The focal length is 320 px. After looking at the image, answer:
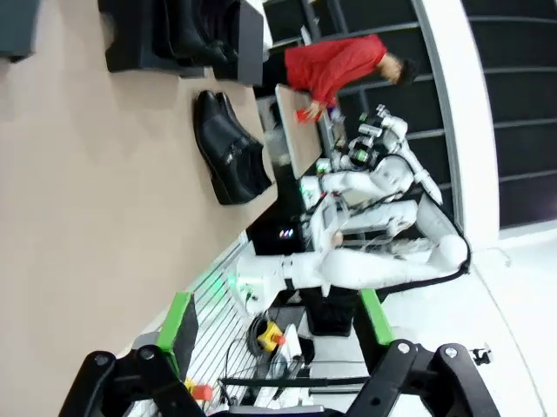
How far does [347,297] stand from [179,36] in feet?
7.44

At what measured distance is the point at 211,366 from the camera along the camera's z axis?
0.79m

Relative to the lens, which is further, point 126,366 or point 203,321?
point 203,321

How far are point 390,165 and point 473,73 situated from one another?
3909 mm

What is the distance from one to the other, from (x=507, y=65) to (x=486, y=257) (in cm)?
287.6

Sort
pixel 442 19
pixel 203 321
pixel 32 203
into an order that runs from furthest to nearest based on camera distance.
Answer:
pixel 442 19 → pixel 203 321 → pixel 32 203

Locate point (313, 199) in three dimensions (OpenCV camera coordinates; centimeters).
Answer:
(24.3, -9.7, 214.1)

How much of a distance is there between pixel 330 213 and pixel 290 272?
6.209ft

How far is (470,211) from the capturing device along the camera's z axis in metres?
4.27

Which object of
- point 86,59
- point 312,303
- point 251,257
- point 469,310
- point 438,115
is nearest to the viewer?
point 86,59

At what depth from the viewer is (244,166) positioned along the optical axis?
2.263 feet

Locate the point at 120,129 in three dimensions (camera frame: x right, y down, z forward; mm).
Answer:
(-239, -127, 427)

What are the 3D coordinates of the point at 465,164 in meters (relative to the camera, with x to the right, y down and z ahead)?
(2.785, -0.730, 4.095)

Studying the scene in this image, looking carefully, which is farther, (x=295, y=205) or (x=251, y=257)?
(x=295, y=205)

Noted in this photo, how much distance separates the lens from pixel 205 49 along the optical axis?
1.411 feet

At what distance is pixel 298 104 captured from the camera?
235.4cm

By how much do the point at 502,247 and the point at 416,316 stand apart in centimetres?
212.4

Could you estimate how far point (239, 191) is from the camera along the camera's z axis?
2.237 feet

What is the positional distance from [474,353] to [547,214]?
5115mm

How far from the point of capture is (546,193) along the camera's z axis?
3713 mm

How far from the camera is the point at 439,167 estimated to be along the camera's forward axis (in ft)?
14.82

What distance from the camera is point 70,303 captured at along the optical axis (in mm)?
308

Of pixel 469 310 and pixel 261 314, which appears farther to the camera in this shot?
pixel 469 310
